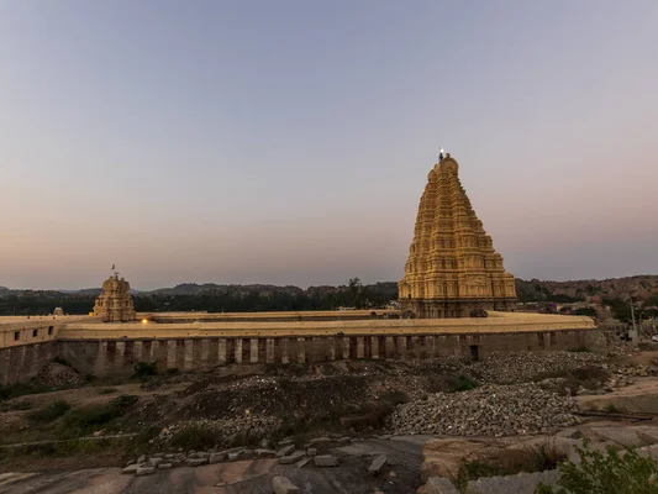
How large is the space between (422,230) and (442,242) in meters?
4.10

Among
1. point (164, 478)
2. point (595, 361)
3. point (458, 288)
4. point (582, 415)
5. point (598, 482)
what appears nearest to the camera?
point (598, 482)

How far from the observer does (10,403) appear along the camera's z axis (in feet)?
64.9

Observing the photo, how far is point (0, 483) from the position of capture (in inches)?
477

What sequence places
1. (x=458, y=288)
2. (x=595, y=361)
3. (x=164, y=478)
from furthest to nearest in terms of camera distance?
(x=458, y=288), (x=595, y=361), (x=164, y=478)

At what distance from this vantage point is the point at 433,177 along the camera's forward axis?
1821 inches

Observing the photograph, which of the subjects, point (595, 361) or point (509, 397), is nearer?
point (509, 397)

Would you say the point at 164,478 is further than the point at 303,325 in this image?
No

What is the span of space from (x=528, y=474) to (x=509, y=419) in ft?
26.9

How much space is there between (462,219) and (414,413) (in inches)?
1115

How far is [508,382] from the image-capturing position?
23.1m

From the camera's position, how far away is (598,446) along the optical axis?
938 cm

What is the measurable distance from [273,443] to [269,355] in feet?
38.2

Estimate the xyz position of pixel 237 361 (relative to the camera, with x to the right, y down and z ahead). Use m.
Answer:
(-6.20, 7.82, 26.23)

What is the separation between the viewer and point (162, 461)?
13.1 m

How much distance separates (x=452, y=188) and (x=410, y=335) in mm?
22495

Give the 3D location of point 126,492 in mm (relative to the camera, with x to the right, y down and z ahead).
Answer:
(-5590, 6796, 10736)

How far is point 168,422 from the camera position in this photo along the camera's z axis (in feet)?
55.8

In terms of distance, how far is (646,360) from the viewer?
23.6 metres

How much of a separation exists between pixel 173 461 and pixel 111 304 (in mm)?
29635

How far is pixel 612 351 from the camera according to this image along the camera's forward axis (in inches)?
1075

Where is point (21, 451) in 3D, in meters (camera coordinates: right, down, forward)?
(-11.71, 7.82, 14.93)

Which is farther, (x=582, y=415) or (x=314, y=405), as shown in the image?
(x=314, y=405)
